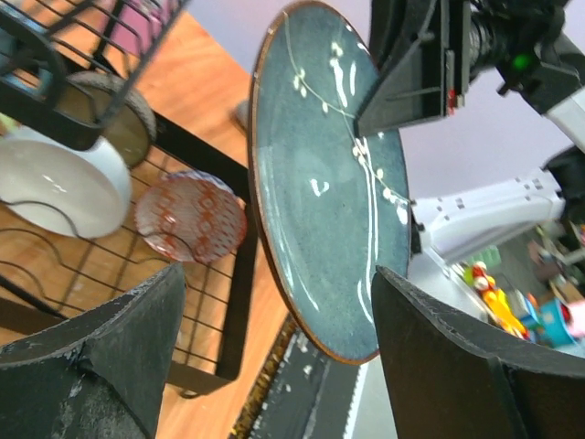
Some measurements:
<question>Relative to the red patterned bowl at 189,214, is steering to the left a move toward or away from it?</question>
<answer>toward</answer>
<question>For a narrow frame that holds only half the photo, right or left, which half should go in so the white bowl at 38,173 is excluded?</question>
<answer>right</answer>
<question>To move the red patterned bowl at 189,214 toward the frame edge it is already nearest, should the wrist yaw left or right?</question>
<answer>right</answer>
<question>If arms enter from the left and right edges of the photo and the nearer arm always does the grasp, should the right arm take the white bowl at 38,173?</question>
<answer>no</answer>
